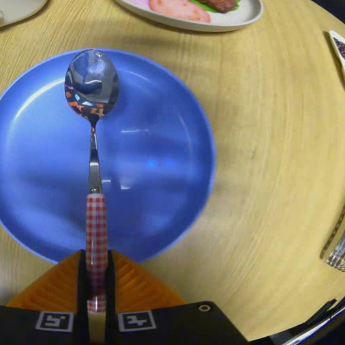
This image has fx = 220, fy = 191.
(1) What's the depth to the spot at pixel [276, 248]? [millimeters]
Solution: 221mm
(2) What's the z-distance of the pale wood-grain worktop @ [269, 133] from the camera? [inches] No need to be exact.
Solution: 8in
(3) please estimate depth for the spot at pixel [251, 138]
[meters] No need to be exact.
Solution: 0.21m
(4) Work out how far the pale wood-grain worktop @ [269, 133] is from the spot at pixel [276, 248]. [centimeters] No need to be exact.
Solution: 14cm
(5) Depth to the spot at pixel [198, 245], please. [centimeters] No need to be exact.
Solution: 21cm
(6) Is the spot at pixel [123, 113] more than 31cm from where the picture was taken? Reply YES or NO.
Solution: NO
